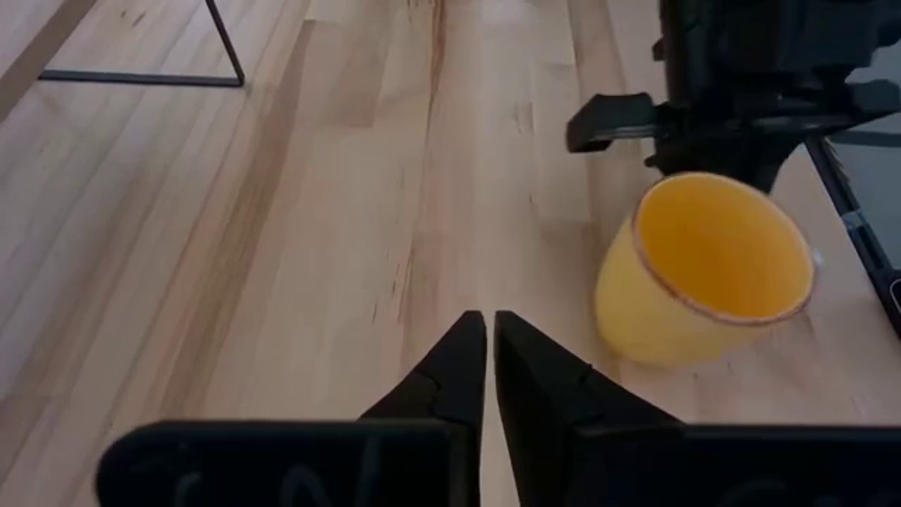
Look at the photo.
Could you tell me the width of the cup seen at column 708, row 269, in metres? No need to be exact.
About 0.11 metres
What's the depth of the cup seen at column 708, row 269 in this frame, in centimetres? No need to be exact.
About 25 centimetres
